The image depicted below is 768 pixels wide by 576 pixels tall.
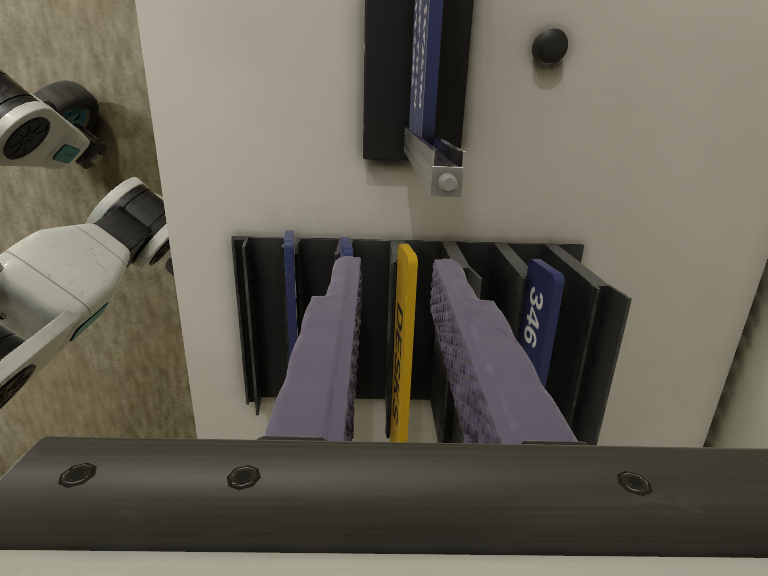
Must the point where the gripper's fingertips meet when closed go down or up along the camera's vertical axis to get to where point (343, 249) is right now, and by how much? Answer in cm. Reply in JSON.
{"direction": "up", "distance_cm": 3.0}

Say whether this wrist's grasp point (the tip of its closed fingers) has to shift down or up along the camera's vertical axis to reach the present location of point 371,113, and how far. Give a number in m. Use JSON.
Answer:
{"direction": "up", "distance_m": 0.153}

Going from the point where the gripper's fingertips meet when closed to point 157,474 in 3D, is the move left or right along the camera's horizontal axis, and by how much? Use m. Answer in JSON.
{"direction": "left", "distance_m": 0.039}

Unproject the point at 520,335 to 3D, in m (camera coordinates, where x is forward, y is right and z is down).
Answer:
(0.398, 0.116, 0.040)

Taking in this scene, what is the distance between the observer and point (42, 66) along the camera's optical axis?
1088 mm

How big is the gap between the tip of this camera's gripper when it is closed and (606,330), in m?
0.242

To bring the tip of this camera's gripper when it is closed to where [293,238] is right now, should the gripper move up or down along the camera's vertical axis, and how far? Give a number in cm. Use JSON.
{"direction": "up", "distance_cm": 4.1}

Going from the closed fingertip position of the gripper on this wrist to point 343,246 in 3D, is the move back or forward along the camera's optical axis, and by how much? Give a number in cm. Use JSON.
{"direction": "forward", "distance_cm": 18.4}

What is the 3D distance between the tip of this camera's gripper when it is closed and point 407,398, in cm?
23.3

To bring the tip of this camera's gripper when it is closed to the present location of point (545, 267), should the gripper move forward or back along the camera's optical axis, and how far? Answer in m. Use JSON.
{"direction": "forward", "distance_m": 0.148}

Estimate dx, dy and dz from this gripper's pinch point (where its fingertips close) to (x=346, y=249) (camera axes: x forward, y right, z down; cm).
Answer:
(18.0, -3.6, -3.0)

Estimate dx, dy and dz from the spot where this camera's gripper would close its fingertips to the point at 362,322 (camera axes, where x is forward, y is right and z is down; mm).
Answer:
(299, -29, 39)

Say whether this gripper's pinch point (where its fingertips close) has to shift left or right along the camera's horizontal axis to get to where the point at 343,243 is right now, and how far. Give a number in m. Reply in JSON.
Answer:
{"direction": "left", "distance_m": 0.040}

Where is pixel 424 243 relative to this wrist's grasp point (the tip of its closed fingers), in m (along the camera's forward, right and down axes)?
(0.268, 0.035, -0.043)

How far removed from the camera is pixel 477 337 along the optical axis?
136 millimetres

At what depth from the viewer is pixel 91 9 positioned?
3.439ft

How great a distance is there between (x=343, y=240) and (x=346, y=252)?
26 millimetres

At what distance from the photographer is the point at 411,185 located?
18.06 inches
